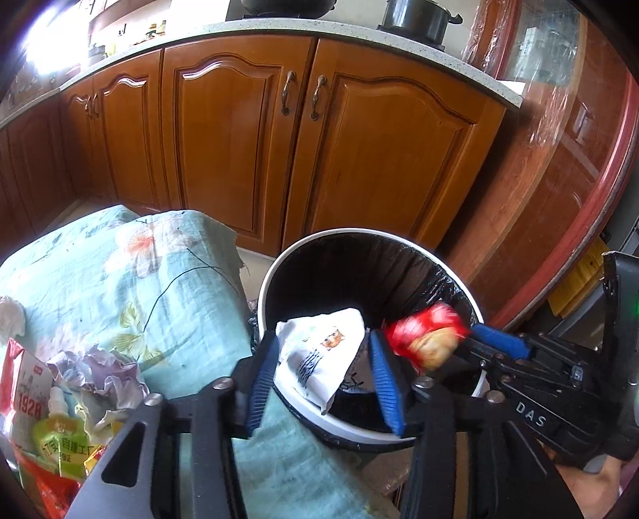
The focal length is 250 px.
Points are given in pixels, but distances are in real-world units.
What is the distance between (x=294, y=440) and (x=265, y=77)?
66.3 centimetres

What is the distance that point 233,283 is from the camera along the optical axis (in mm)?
253

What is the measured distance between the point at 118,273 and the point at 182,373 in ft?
0.457

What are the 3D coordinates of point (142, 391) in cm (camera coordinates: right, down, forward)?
(-12.1, 8.3, 12.5)

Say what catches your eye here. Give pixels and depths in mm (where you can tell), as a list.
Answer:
- light green floral cloth (160, 288): 204 mm
- white wrapper (320, 353)
- red bag (427, 339)
- white-rimmed bin (266, 298)

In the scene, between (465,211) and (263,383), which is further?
(465,211)

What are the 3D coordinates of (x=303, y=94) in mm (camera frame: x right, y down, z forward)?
(-37, -407, 477)

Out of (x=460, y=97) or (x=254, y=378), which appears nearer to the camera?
(x=254, y=378)

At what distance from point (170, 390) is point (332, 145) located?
0.585 meters

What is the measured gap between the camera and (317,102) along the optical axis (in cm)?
48.0

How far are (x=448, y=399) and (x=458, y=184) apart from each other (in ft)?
2.104

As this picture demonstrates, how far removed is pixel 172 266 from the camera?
223 mm

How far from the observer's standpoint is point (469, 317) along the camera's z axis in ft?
0.725

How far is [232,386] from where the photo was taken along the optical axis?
74 millimetres

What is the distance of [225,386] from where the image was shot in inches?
2.86

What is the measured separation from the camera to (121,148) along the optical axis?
0.626 m

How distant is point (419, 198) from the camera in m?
0.609
